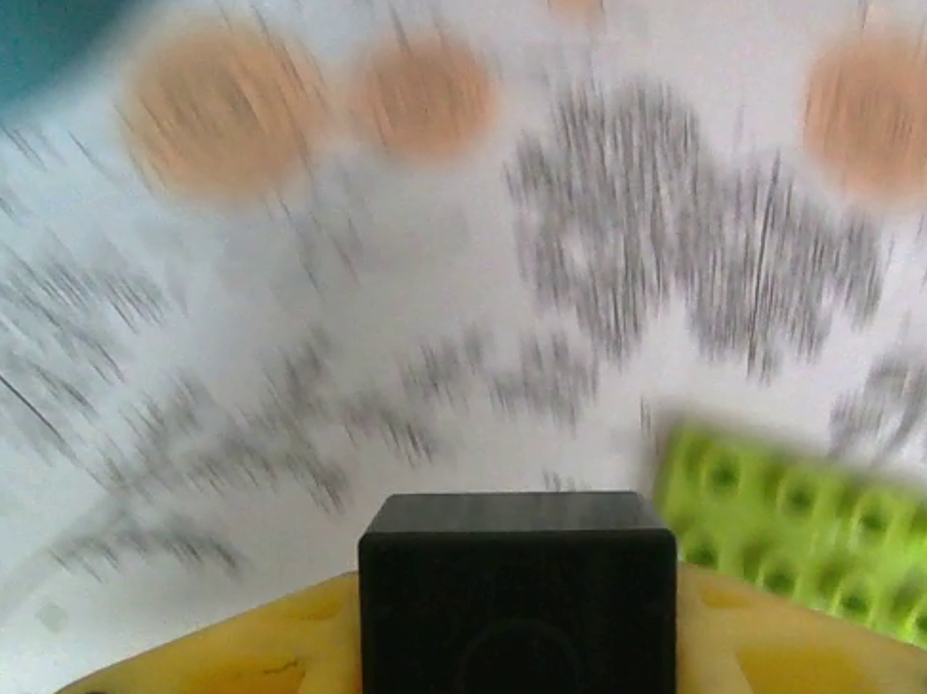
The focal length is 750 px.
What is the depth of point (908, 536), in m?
0.147
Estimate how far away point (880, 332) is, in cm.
16.4
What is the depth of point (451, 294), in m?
0.154
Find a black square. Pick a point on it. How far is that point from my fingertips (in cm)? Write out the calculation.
Where the fingertips would meet: at (520, 606), depth ≈ 9.4 cm
Black square: at (519, 624), depth ≈ 6.9 cm
Forward = object depth - fingertip depth = 6.9 - 9.4 = -2.5 cm
Right of the fingertips ≈ -0.1 cm
Down from the fingertips ≈ -0.7 cm
Straight-line distance = sqrt(forward^2 + right^2 + down^2) = sqrt((-2.5)^2 + (-0.1)^2 + (-0.7)^2) = 2.6 cm
